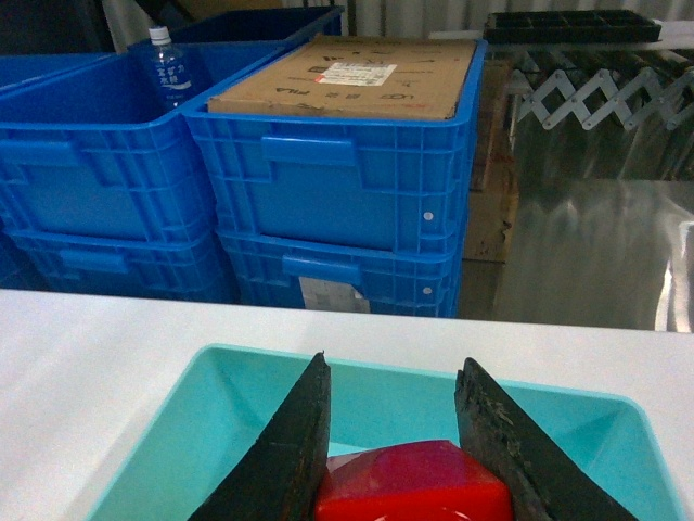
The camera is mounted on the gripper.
farther from viewpoint the light turquoise blue box seen at (207,417) vs the red block seen at (418,482): The light turquoise blue box
the point at (424,161) distance to camera: 0.439 meters
the point at (653,136) range from camera: 1.758 meters
